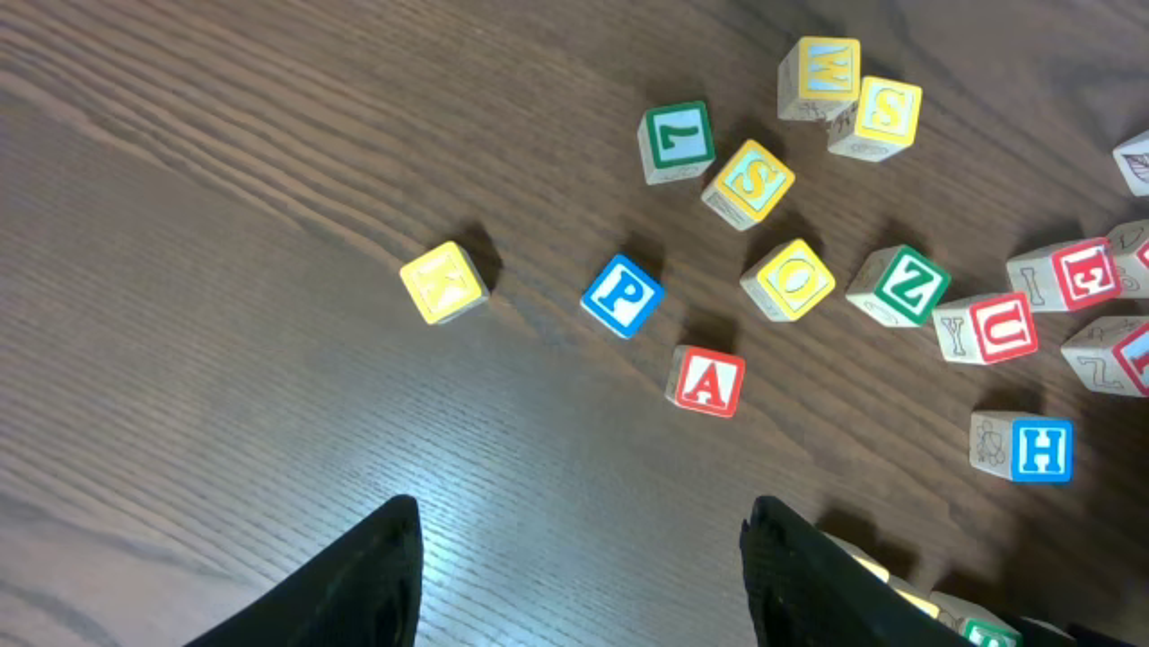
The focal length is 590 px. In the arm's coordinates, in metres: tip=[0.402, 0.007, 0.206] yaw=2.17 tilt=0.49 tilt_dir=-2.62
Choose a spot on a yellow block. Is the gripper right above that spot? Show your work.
Yellow block: at (796, 279)
Where the gripper would land: (558, 399)
Offset right in the image ≈ 0.112 m
Offset up in the image ≈ 0.061 m
Image right, in the arm's axes = (cos(yaw), sin(yaw)) = (cos(2.17), sin(2.17)) = (-0.564, 0.826)
Image up, in the arm's axes = (-sin(yaw), cos(yaw)) = (-0.826, -0.564)
Move = offset right × image right + offset up × image up = 0.112 × (-0.564, 0.826) + 0.061 × (-0.826, -0.564) = (-0.114, 0.058) m
Goal = tip + move = (0.402, 0.007) + (-0.114, 0.058) = (0.288, 0.065) m
Distance to move = √((-0.114)² + 0.058²) = 0.128 m
Lined up (within 0.02 m)? 0.128 ≥ 0.02, so no
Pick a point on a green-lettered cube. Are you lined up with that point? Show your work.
Green-lettered cube: at (675, 142)
Where the gripper would land: (558, 399)
Offset right in the image ≈ 0.053 m
Offset up in the image ≈ 0.126 m
Image right, in the arm's axes = (cos(yaw), sin(yaw)) = (cos(2.17), sin(2.17)) = (-0.564, 0.826)
Image up, in the arm's axes = (-sin(yaw), cos(yaw)) = (-0.826, -0.564)
Move = offset right × image right + offset up × image up = 0.053 × (-0.564, 0.826) + 0.126 × (-0.826, -0.564) = (-0.134, -0.027) m
Goal = tip + move = (0.402, 0.007) + (-0.134, -0.027) = (0.268, -0.020) m
Distance to move = √((-0.134)² + (-0.027)²) = 0.137 m
Lined up (within 0.02 m)? 0.137 ≥ 0.02, so no
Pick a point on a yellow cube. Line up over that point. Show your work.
Yellow cube: at (751, 182)
Where the gripper would land: (558, 399)
Offset right in the image ≈ 0.091 m
Offset up in the image ≈ 0.108 m
Image right, in the arm's axes = (cos(yaw), sin(yaw)) = (cos(2.17), sin(2.17)) = (-0.564, 0.826)
Image up, in the arm's axes = (-sin(yaw), cos(yaw)) = (-0.826, -0.564)
Move = offset right × image right + offset up × image up = 0.091 × (-0.564, 0.826) + 0.108 × (-0.826, -0.564) = (-0.141, 0.014) m
Goal = tip + move = (0.402, 0.007) + (-0.141, 0.014) = (0.261, 0.021) m
Distance to move = √((-0.141)² + 0.014²) = 0.142 m
Lined up before the move (within 0.02 m)? 0.142 ≥ 0.02, so no
